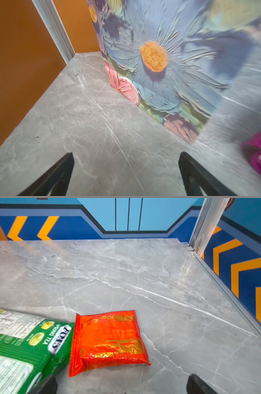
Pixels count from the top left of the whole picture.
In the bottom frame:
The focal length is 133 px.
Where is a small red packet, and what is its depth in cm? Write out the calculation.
Position in the image: (108, 341)
Endpoints: (71, 345), (140, 336)
Apparent size = sqrt((140 - 71)^2 + (345 - 336)^2) = 70 px
Actual size: about 9.2 cm
Depth = focal length * actual size / apparent size = 133 * 9.2 / 70 = 17.5 cm
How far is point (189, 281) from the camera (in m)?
0.293
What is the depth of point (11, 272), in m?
0.291
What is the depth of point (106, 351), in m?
0.163
